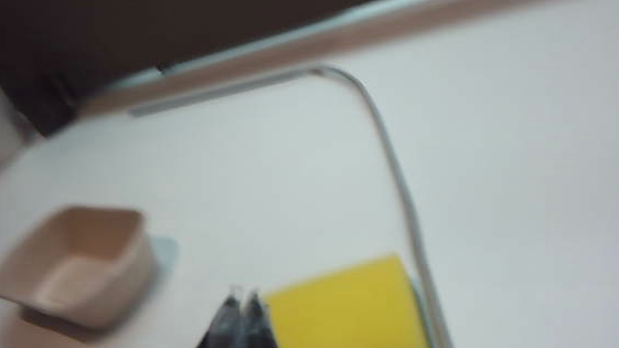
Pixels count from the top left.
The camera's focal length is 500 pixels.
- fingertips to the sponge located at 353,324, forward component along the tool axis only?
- 12.0 cm
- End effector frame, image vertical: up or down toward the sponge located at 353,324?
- Down
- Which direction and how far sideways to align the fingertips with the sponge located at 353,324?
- 4.5 cm right
